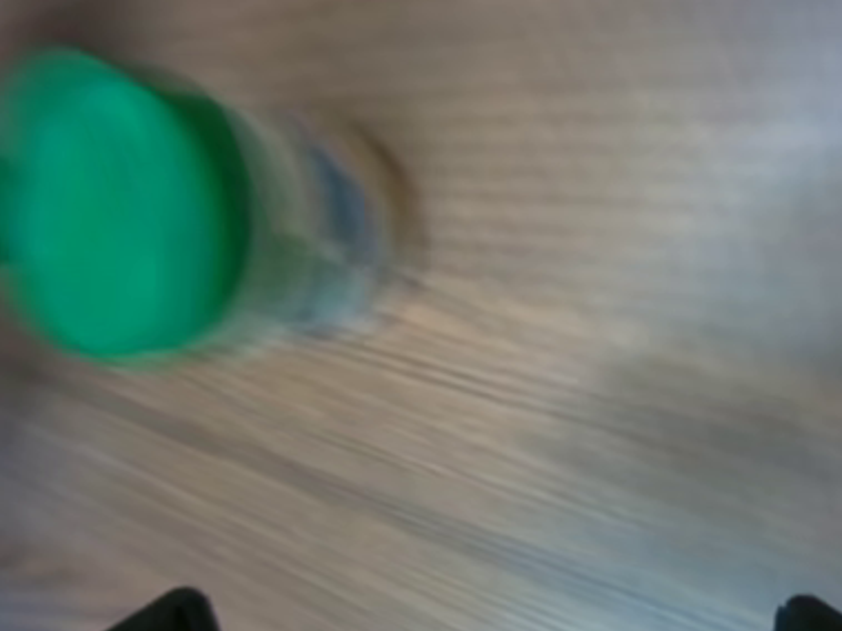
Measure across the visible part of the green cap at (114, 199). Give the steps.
True span ≈ 6.3 cm
Endpoints: (64, 348), (152, 86)
Apparent span = sqrt((152 - 64)^2 + (348 - 86)^2) = 276 px
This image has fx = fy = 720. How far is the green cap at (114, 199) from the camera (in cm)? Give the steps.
Depth = focal length * true span / apparent span = 720 * 6.3 / 276 = 16.4 cm
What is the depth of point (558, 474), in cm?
21.4
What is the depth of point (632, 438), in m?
0.203
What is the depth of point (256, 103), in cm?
24.4
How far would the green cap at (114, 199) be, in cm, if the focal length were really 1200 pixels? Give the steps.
Depth = focal length * true span / apparent span = 1200 * 6.3 / 276 = 27.4 cm
